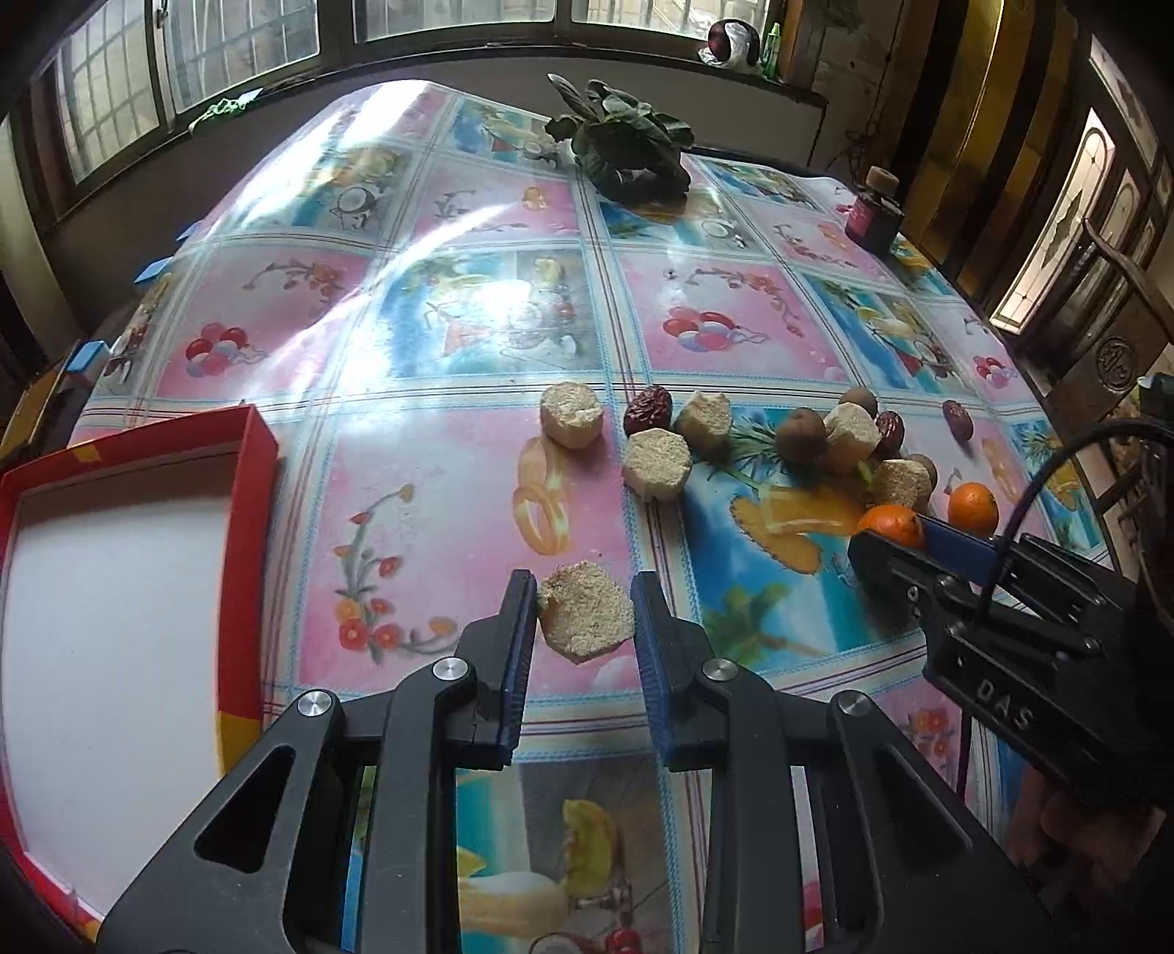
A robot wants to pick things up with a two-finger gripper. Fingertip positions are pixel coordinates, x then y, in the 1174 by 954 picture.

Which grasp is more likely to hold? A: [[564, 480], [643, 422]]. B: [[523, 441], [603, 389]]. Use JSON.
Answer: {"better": "B", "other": "slips"}

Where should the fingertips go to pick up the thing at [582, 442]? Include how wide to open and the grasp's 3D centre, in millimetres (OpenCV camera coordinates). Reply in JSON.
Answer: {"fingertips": [[536, 444], [607, 398]], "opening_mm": 42, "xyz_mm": [-4, -26, 197]}

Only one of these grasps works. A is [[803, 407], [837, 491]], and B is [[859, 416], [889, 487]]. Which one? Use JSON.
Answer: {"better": "A", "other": "slips"}

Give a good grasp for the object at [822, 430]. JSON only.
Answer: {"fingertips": [[811, 401], [834, 491]]}

